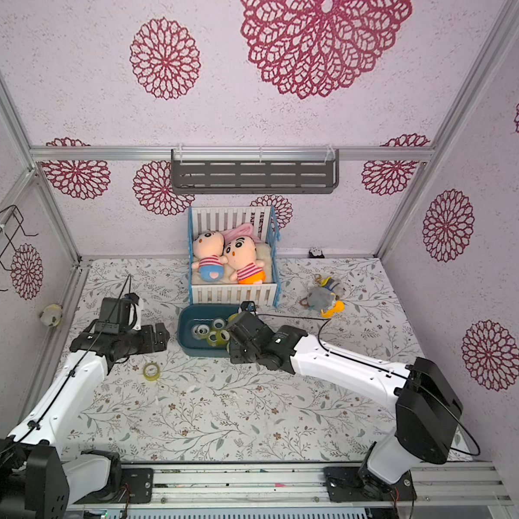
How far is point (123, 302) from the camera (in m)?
0.671
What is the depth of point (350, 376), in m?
0.507
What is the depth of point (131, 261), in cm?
123.2
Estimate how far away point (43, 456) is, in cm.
40.3
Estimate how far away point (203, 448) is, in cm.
81.4
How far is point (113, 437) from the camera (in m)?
0.829
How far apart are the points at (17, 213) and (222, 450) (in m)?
0.824
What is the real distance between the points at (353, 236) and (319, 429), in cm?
73.1
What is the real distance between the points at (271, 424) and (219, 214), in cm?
68.6
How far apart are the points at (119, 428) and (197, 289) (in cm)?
45.1
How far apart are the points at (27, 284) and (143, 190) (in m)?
0.467
